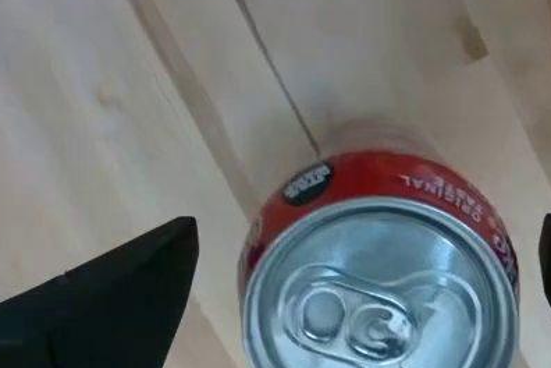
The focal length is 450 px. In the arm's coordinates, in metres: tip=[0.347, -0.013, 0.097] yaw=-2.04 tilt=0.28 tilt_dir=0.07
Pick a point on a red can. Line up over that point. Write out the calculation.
Red can: at (376, 312)
Where the gripper would land: (374, 241)
Error right in the picture ≈ 0.001 m
Error up in the picture ≈ -0.007 m
Picture right, in the arm's axes = (cos(yaw), sin(yaw)) = (cos(-2.04), sin(-2.04)) = (-0.452, -0.892)
Picture up, in the arm's axes = (-sin(yaw), cos(yaw)) = (0.892, -0.452)
Move = error right · picture right + error up · picture up = 0.001 · (-0.452, -0.892) + (-0.007) · (0.892, -0.452) = (-0.007, 0.002) m
Goal = tip + move = (0.347, -0.013) + (-0.007, 0.002) = (0.340, -0.011) m
Distance to move = √((-0.007)² + 0.002²) = 0.007 m
Lined up to begin with (within 0.02 m)? 0.007 < 0.02, so yes
